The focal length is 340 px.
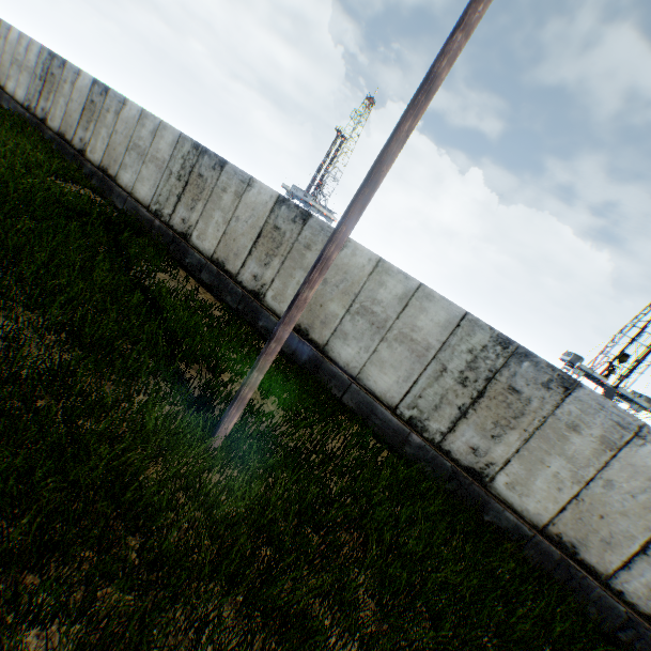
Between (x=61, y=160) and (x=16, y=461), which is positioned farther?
(x=61, y=160)

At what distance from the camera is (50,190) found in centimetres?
997

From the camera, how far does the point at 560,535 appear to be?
271 inches

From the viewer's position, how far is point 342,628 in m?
3.84

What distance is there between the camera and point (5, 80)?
1712 cm

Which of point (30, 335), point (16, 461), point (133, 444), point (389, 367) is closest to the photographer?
point (16, 461)

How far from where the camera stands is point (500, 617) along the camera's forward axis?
212 inches

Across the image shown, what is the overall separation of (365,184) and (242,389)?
126 inches

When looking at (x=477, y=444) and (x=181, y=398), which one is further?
(x=477, y=444)

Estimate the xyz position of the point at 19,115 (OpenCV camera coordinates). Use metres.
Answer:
(-14.39, -9.85, 15.92)

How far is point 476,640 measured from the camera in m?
4.52

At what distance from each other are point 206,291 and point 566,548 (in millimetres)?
11050

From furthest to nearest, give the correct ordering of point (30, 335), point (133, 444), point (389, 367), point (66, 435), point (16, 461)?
point (389, 367)
point (30, 335)
point (133, 444)
point (66, 435)
point (16, 461)

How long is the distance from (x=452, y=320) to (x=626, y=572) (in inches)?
221

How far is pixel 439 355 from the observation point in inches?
312

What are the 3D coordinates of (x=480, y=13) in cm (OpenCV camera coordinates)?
(165, -333, 366)

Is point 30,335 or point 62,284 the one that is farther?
point 62,284

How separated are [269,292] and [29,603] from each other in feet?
26.4

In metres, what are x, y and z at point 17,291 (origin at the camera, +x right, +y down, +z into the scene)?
(-4.92, -0.55, 5.41)

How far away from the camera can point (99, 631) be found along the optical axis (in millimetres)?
2535

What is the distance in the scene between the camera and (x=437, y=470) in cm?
771

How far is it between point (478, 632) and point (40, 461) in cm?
594

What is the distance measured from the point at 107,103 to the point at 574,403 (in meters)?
18.3
